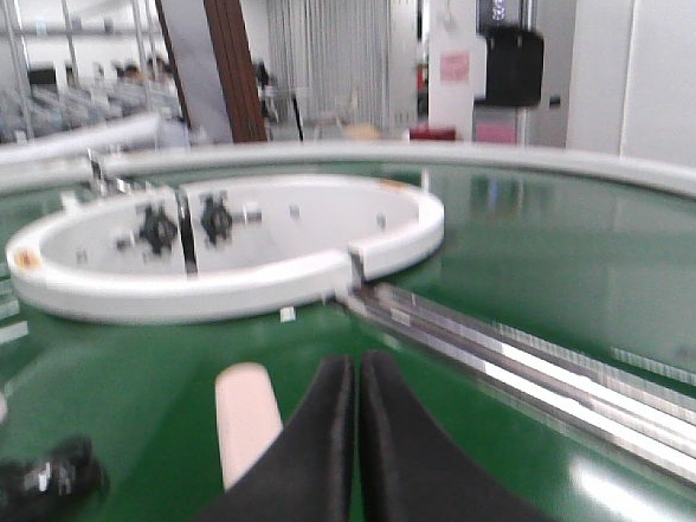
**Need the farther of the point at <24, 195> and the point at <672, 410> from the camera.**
the point at <24, 195>

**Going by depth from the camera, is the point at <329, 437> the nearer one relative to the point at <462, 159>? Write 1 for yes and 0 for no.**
1

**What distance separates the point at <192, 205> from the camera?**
about 111.1 cm

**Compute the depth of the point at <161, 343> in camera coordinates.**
about 58.7 cm

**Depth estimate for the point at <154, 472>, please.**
about 40.6 cm

